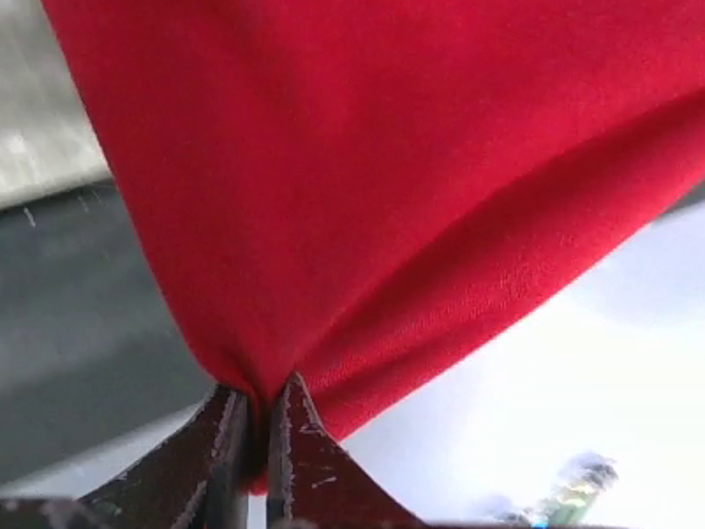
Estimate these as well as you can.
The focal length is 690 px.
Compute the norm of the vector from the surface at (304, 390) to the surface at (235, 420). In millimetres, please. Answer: 23 mm
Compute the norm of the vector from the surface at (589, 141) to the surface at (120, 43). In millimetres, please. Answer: 135 mm
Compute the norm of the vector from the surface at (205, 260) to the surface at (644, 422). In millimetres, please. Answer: 657 mm
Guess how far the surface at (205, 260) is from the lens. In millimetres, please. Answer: 158 mm
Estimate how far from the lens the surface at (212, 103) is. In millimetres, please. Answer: 160 mm
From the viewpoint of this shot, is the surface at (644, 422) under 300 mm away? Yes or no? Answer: no
